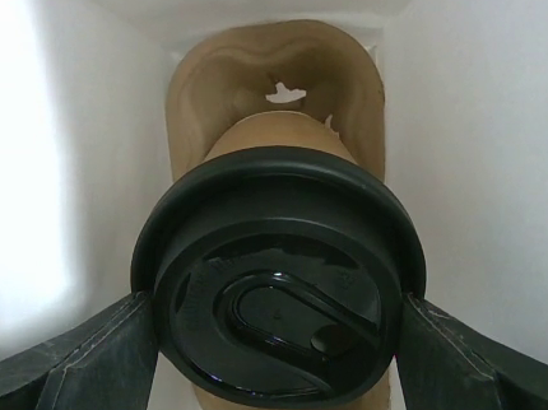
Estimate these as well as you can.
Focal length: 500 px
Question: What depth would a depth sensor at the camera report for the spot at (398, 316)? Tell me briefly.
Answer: The camera is separated from the spot at (398, 316) by 5.1in.

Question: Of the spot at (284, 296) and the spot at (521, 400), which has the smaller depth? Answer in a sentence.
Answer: Of the spot at (284, 296) and the spot at (521, 400), the shallower in depth is the spot at (521, 400).

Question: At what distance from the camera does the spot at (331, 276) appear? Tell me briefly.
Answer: The spot at (331, 276) lies at roughly 5.1in from the camera.

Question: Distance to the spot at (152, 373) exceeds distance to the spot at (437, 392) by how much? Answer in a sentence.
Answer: The spot at (152, 373) sits deeper in the scene than the spot at (437, 392), by 1.3in.

